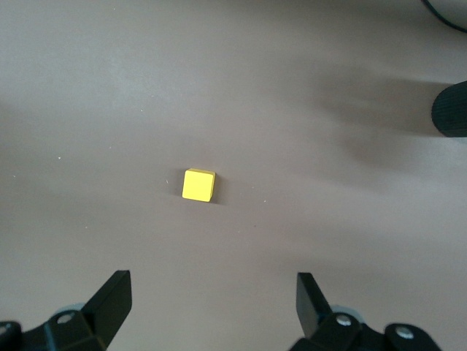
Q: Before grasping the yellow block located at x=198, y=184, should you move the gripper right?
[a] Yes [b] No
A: b
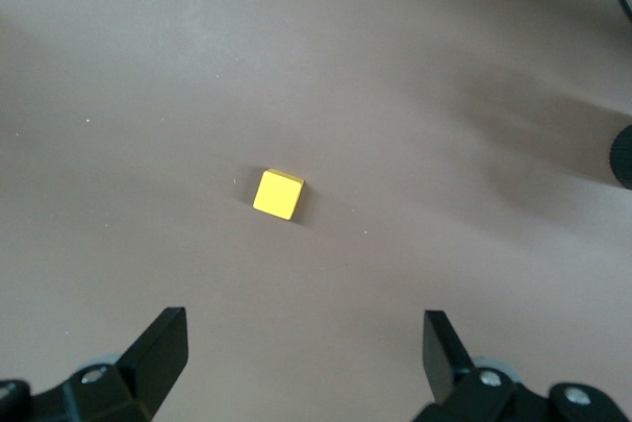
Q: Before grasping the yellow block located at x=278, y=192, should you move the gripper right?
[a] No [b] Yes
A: a
